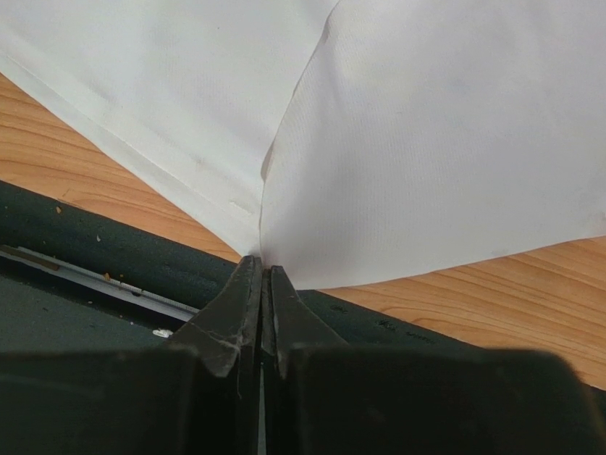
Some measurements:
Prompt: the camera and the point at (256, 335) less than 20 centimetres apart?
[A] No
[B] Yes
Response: B

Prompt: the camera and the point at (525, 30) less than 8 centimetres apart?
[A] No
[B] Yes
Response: A

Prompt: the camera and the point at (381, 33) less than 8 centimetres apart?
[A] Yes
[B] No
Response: B

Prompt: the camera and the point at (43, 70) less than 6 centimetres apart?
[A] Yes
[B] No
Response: B

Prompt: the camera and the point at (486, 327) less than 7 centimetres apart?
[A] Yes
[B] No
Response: B

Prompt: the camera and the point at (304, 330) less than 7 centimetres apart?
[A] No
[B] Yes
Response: A

